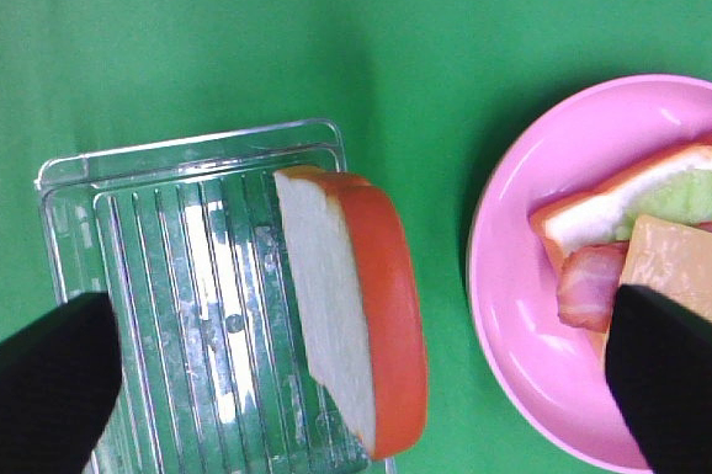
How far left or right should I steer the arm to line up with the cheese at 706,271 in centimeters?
Approximately 17.6 centimeters right.
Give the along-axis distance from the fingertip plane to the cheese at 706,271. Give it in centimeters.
Approx. 16.8 centimeters.
